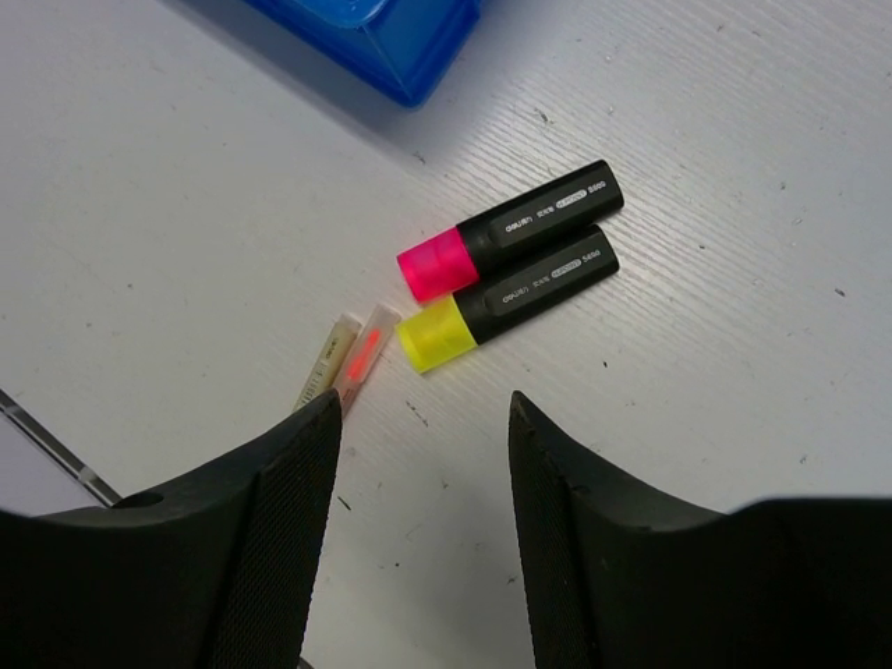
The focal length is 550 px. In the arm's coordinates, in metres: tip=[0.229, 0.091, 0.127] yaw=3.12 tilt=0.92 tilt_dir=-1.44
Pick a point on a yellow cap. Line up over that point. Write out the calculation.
Yellow cap: at (435, 335)
Going straight down, the gripper lands at: (481, 382)
Error right in the image: about -0.018 m
Error up in the image: about 0.023 m
Image right, in the arm's axes = (cos(yaw), sin(yaw)) = (cos(3.12), sin(3.12)) = (-1.000, 0.022)
Image up, in the arm's axes = (-sin(yaw), cos(yaw)) = (-0.022, -1.000)
Move = error right * image right + error up * image up = -0.018 * (-1.000, 0.022) + 0.023 * (-0.022, -1.000) = (0.017, -0.023) m
New position = tip + move = (0.229, 0.091) + (0.017, -0.023) = (0.246, 0.068) m
Distance to move = sqrt(0.017^2 + (-0.023)^2) = 0.029 m
Lined up before the move (within 0.02 m)? 0.029 >= 0.02, so no
